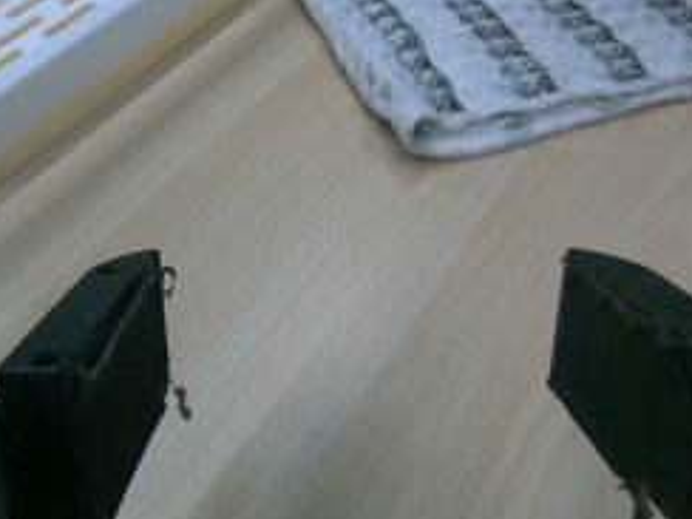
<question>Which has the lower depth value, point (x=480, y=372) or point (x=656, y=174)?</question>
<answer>Point (x=480, y=372)</answer>
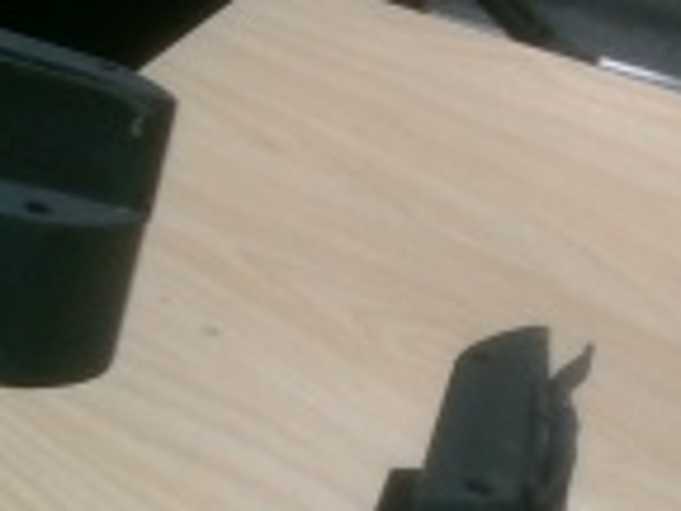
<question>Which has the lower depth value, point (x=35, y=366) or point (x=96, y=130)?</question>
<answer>Point (x=35, y=366)</answer>
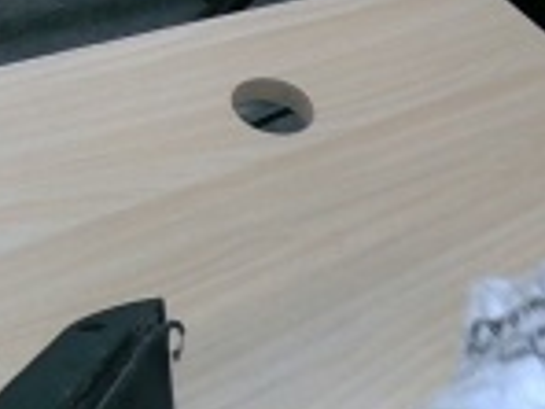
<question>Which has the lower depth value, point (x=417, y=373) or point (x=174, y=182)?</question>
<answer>Point (x=417, y=373)</answer>
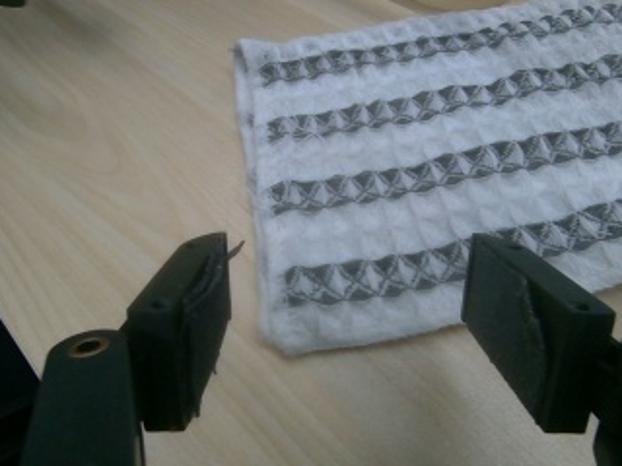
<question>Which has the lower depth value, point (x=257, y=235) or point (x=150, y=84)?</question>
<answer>Point (x=257, y=235)</answer>
